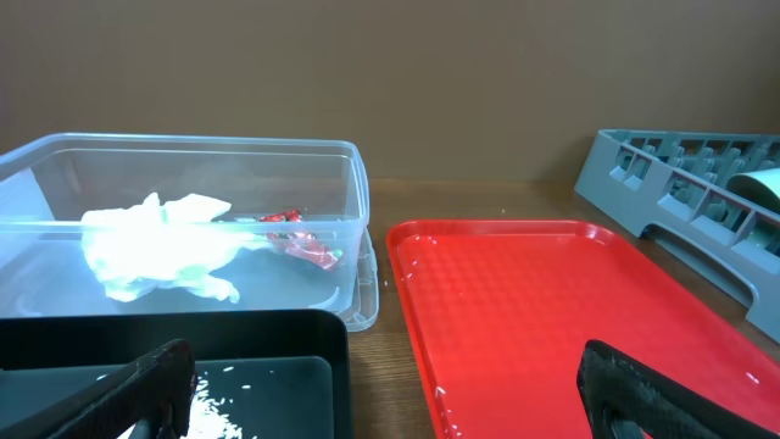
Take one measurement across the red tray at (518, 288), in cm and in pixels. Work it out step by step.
True size ≈ 29.9 cm
Opposite edges: (409, 330), (730, 326)
Apparent size = sqrt((730 - 409)^2 + (330 - 326)^2) = 321 px
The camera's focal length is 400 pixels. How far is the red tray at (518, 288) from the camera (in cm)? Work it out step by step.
Depth = focal length * true size / apparent size = 400 * 29.9 / 321 = 37.3 cm
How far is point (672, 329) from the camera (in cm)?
37.0
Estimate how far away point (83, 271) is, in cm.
29.7
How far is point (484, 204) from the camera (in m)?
0.58
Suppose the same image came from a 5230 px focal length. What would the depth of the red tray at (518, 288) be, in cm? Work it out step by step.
Depth = focal length * true size / apparent size = 5230 * 29.9 / 321 = 487.2 cm
